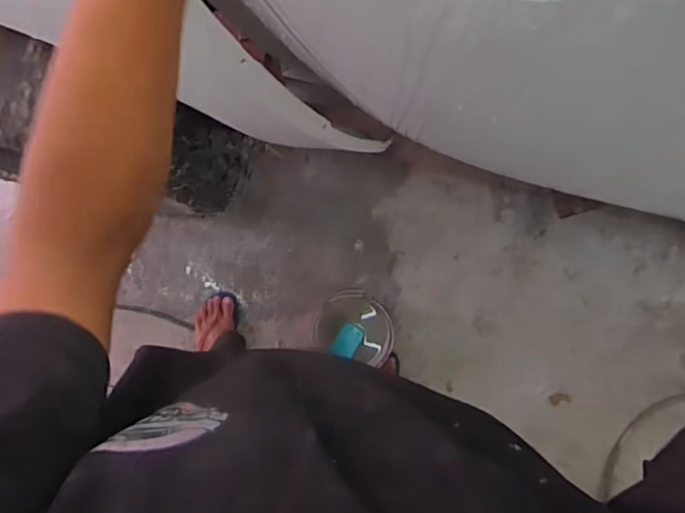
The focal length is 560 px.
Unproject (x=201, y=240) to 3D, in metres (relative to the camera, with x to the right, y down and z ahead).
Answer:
(-0.399, -0.046, 1.592)

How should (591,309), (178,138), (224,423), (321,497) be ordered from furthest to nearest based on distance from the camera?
(591,309) > (178,138) > (224,423) > (321,497)

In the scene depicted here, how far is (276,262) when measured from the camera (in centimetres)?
162.7

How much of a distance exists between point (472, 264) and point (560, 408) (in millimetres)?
478

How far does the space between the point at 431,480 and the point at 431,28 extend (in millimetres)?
323

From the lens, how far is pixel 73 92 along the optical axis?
0.293 metres

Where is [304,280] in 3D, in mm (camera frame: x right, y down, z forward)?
(-110, 68, 1626)

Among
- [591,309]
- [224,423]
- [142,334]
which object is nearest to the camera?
[224,423]

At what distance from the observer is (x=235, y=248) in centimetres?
161.2

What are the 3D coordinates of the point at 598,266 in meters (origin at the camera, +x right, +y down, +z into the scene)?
(0.755, 0.029, 1.695)

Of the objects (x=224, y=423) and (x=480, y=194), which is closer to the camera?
(x=224, y=423)

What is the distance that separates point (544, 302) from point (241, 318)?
2.916 ft

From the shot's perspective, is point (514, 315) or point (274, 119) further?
point (514, 315)

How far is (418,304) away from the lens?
1684 mm

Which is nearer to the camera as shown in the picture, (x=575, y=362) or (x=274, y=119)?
(x=274, y=119)

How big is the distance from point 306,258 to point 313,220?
0.112 meters

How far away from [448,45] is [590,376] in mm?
1480

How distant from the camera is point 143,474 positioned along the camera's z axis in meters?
0.243

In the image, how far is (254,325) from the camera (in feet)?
5.278

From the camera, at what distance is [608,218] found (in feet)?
5.495

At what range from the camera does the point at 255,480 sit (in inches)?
9.82

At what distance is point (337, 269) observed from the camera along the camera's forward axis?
1623mm

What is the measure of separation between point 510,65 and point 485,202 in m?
1.223
